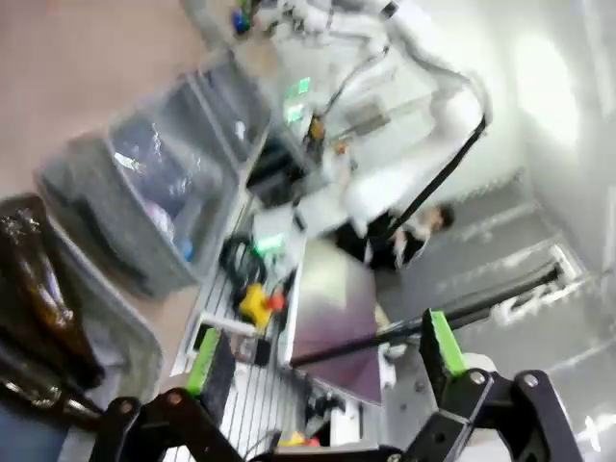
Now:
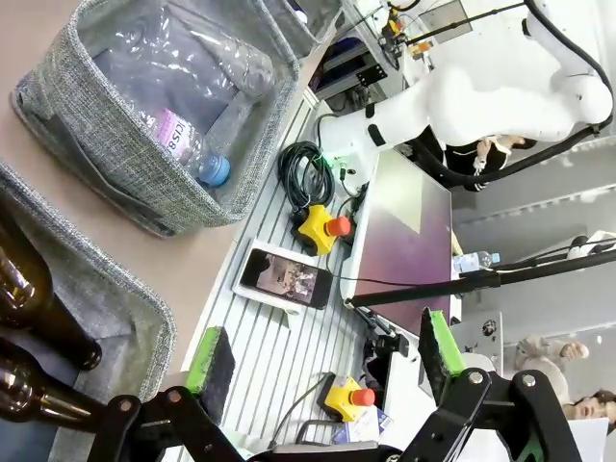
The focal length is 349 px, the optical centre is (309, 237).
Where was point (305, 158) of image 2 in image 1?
[242, 245]
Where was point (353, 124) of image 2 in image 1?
[282, 214]
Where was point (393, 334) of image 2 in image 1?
[329, 395]
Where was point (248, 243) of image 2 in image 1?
[198, 315]
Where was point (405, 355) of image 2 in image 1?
[343, 413]
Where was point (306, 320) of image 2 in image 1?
[250, 383]
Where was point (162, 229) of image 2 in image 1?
[143, 292]
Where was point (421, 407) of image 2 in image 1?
hidden
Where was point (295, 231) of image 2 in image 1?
[236, 307]
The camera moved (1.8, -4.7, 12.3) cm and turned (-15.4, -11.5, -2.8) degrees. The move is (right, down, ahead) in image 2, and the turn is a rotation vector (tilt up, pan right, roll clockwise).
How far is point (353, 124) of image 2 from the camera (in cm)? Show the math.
Same point in image 1: (282, 214)
Lens distortion: small
Corrected for the turn = (282, 214) rotated by (15.4, 11.5, 2.8) degrees = (357, 115)
Disparity in y = 115 - 124 = -9 px, too small to triangulate
Depth ~ 78.9 cm
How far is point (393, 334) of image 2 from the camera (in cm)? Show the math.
Same point in image 1: (329, 395)
Lens distortion: too large to triangulate
Depth ~ 80.4 cm
